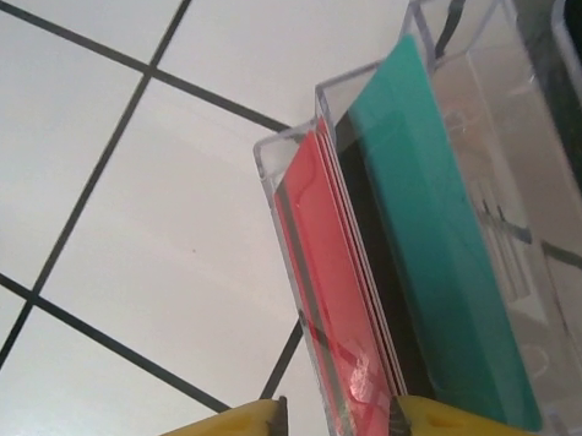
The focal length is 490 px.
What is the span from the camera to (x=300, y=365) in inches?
6.53

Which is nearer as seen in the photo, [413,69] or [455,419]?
[455,419]

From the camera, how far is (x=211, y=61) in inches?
7.65

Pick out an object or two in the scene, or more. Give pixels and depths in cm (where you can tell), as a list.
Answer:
- clear tray (488,229)
- red credit card (328,278): 12.7 cm

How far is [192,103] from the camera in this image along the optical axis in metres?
0.193

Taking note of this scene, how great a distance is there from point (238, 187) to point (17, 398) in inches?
4.58

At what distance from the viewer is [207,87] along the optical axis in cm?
19.3

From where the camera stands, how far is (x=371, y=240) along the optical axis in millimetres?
115

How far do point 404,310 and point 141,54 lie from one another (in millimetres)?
153

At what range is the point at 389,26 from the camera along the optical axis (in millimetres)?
181

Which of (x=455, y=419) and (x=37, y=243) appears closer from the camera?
(x=455, y=419)

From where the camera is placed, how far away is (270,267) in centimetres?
17.5

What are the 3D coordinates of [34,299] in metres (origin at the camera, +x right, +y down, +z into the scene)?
(-0.099, 0.032, 0.193)

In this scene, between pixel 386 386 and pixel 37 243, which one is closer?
pixel 386 386

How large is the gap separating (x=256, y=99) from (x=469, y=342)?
12.7cm

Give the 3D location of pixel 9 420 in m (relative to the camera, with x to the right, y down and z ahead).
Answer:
(-0.107, 0.077, 0.186)

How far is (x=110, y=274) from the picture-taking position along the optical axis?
0.188 metres

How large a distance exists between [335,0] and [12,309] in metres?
0.173
